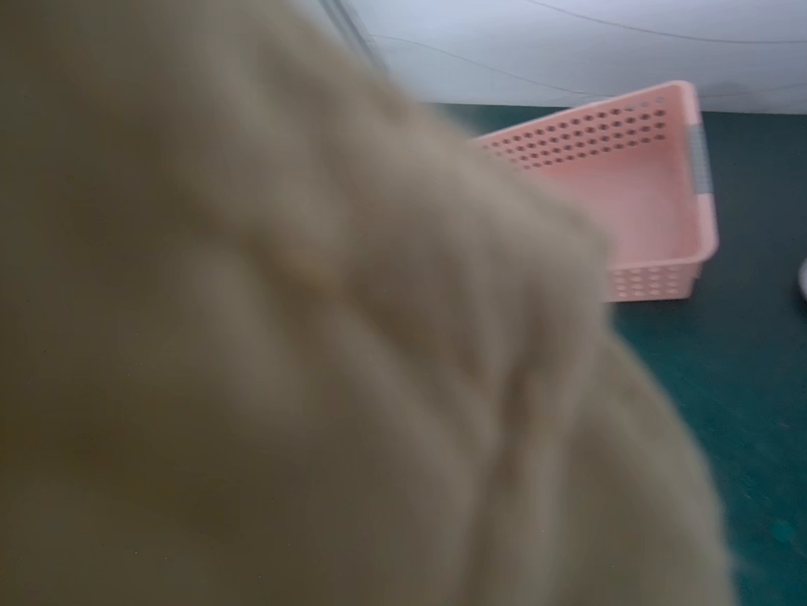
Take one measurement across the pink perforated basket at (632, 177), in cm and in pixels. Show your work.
Physical size ≈ 22.7 cm
Edge pixels: (583, 105), (637, 301)
Size in pixels = √((637 − 583)² + (301 − 105)²) = 203 px
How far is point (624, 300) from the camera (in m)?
0.380
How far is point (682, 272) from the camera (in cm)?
31.4
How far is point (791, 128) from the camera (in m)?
0.388
